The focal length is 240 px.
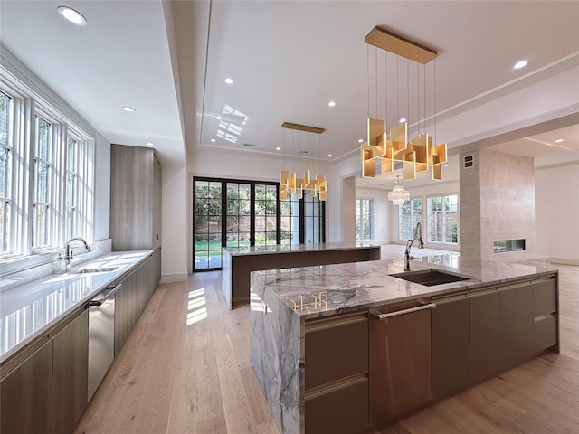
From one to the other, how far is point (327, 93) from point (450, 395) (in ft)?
11.7

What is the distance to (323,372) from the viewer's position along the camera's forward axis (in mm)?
1292

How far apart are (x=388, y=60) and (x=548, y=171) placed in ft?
26.5

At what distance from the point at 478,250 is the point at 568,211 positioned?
15.4 ft

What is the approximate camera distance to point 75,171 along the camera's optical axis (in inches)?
131

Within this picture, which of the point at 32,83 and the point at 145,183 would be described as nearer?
the point at 32,83

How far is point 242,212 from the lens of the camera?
6.65 metres

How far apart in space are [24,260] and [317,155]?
5918 mm

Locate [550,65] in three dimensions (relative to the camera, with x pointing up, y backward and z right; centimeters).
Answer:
(173, -276, 298)

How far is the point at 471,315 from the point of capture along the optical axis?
179 centimetres

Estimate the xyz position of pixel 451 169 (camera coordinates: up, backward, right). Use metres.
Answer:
(1.62, -8.21, 5.53)

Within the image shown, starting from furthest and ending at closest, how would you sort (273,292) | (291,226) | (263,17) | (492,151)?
1. (291,226)
2. (492,151)
3. (263,17)
4. (273,292)

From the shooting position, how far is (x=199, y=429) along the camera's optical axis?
1.57m

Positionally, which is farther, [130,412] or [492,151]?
[492,151]

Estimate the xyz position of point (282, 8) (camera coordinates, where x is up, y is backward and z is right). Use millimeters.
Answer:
(1739, -2010, -57)

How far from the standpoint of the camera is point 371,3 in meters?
1.96

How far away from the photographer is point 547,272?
222 cm

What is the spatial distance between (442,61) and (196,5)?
2583 mm

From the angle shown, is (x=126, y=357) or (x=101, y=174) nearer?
(x=126, y=357)

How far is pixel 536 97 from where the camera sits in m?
3.11

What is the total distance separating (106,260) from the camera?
3166 millimetres

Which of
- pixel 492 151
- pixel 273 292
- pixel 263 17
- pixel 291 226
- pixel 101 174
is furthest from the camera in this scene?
pixel 291 226

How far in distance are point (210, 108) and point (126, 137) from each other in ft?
4.52
